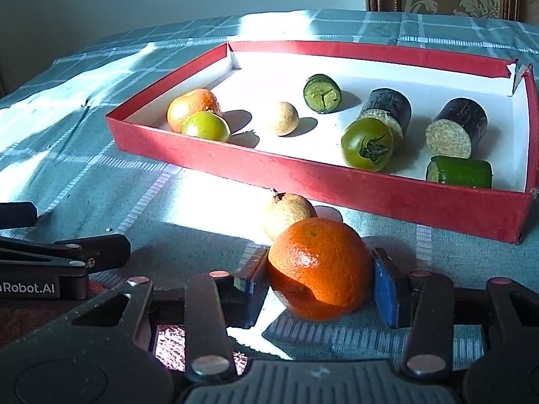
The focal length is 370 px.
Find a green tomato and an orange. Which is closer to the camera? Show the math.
Green tomato: pixel (367, 141), depth ≈ 21.4 cm
Orange: pixel (318, 262), depth ≈ 13.4 cm
Compare the depths: 13.4 < 21.4
Closer: orange
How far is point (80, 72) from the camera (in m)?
0.53
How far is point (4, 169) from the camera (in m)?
0.29
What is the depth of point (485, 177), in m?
0.17
